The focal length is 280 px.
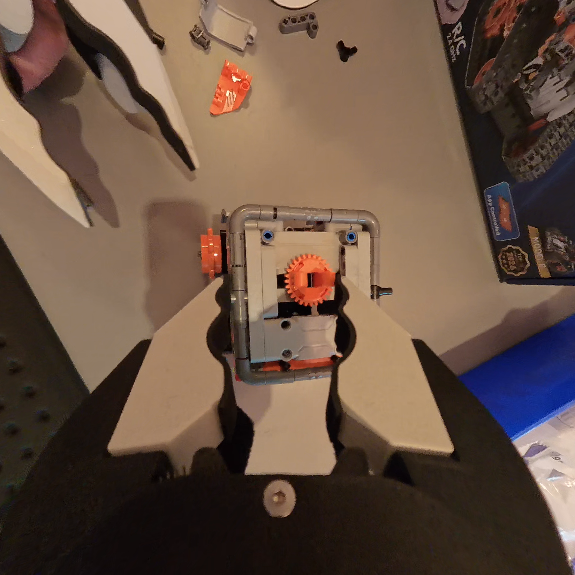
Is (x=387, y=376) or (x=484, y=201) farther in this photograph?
(x=484, y=201)

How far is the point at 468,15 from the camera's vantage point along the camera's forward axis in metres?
0.254

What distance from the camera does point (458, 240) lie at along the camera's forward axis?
28.9 centimetres

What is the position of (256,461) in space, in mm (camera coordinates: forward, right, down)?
(256, -30, 167)

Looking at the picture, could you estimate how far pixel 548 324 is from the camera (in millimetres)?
309

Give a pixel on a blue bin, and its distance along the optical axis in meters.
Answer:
(542, 364), 0.247 meters

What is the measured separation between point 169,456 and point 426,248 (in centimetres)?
28.7

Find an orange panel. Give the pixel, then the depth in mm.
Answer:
(230,87), 248 mm

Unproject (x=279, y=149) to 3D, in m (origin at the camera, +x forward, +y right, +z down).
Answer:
(0.258, -0.007, -0.121)

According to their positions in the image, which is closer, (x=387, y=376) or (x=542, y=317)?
(x=387, y=376)

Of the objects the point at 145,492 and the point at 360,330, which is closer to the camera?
the point at 145,492

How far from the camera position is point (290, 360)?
0.154 meters

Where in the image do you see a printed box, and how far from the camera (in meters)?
(542, 121), 0.223 meters

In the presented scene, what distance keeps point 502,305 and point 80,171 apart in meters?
0.415

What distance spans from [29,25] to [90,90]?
8.5 cm

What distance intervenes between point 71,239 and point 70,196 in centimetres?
10.4

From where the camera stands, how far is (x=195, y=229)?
24.6 centimetres

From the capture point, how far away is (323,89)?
0.866 ft

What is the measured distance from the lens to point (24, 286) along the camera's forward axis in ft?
0.717

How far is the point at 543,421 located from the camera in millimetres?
187
